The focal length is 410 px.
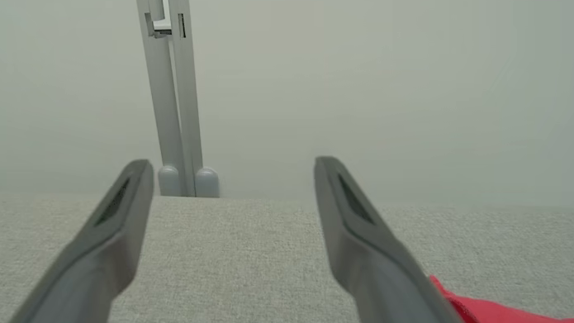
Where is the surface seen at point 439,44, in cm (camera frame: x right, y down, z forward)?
(20.9, -16.4, 59.9)

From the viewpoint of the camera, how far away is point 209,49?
0.60 metres

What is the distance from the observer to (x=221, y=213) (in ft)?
1.26

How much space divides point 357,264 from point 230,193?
652 millimetres

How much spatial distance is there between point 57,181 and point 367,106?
581mm

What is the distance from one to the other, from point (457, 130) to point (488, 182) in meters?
0.11

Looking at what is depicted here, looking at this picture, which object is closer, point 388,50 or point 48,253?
point 48,253

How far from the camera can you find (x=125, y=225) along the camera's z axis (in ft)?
0.28

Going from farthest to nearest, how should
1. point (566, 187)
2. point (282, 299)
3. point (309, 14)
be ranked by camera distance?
1. point (566, 187)
2. point (309, 14)
3. point (282, 299)

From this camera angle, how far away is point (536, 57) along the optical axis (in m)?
0.61

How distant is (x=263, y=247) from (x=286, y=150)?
356mm

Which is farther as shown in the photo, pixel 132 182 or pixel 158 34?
pixel 158 34

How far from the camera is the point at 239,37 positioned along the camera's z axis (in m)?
0.59

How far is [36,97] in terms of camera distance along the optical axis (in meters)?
0.65

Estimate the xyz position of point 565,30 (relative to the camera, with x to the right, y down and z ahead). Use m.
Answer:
(0.366, -0.176, 0.591)

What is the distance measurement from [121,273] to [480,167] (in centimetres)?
69.4

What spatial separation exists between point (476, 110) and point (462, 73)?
0.206 feet

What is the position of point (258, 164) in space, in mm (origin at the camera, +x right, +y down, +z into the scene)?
(-50, 6, 697)

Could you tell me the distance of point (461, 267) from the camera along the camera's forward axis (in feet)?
1.08

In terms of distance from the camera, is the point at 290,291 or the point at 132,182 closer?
the point at 132,182

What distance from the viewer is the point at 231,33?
590 millimetres

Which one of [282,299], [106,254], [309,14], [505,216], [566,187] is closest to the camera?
[106,254]

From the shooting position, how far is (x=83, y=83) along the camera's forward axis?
0.63 metres
